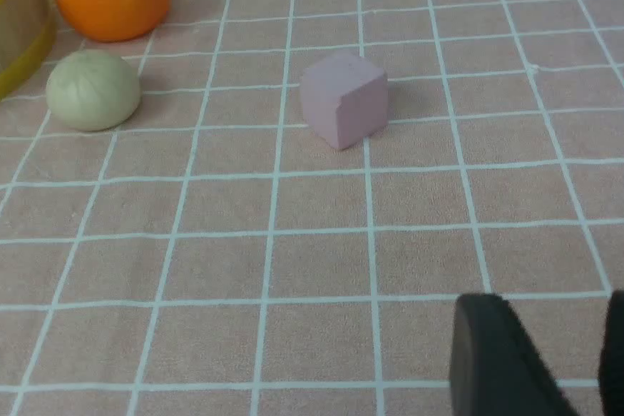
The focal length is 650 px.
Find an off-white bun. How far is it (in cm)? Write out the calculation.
Pixel: (93, 90)
Endpoints: (45, 90), (141, 90)
Apparent span = 141 − 45 = 96 px
Actual span ≈ 5.3 cm
Depth = focal length × actual span / apparent span = 650 × 5.3 / 96 = 35.9 cm
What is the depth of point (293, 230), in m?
0.313
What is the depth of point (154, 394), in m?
0.260
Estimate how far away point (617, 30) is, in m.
0.402
